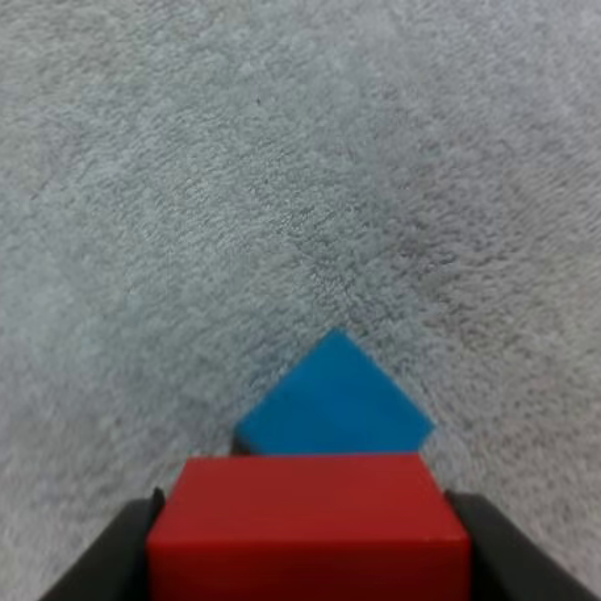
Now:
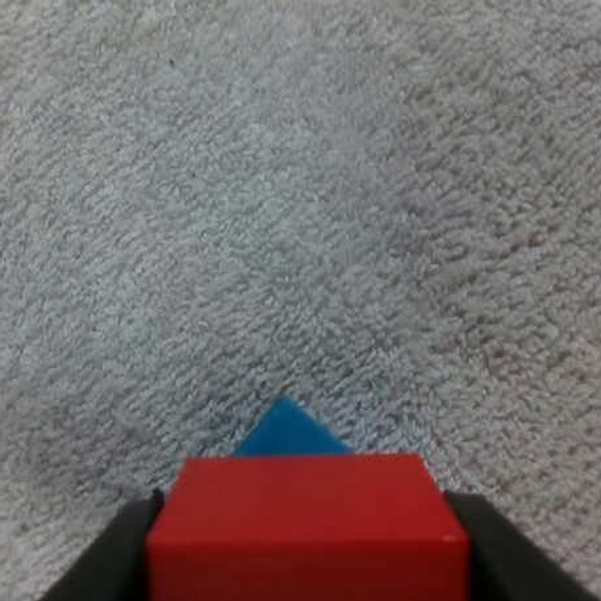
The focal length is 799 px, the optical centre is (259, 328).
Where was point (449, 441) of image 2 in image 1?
[432, 389]
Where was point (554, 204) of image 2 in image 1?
[516, 233]
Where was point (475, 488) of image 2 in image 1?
[447, 424]
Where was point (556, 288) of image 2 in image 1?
[514, 290]
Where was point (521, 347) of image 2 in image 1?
[487, 329]
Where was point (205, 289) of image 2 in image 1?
[267, 263]
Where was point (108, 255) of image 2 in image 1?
[199, 231]
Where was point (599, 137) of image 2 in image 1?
[550, 191]
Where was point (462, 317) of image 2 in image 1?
[448, 303]
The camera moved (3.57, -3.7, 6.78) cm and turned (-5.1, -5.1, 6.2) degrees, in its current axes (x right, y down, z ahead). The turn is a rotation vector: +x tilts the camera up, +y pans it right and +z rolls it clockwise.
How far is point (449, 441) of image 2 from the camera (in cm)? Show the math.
Same point in image 1: (432, 389)
Lens distortion: small
Corrected for the turn = (432, 389) rotated by (5.1, 5.1, -6.2) degrees = (510, 295)
Parallax in y = 295 - 441 = -146 px
Pixels from centre = 295 - 328 = -33 px
Depth = (focal length * move down - pixels from centre * move ahead) / parallax = (799 * (-3.7) - (-33) * 6.78) / (-146) = (-2956.3 - (-223.74)) / (-146) = -2732.56 / (-146) = 18.7 cm
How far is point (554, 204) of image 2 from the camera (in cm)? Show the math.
Same point in image 1: (516, 233)
Lens distortion: small
Corrected for the turn = (516, 233) rotated by (5.1, 5.1, -6.2) degrees = (585, 123)
Parallax in y = 123 - 204 = -81 px
Pixels from centre = 123 - 328 = -205 px
Depth = (focal length * move down - pixels from centre * move ahead) / parallax = (799 * (-3.7) - (-205) * 6.78) / (-81) = (-2956.3 - (-1389.9)) / (-81) = -1566.4 / (-81) = 19.3 cm
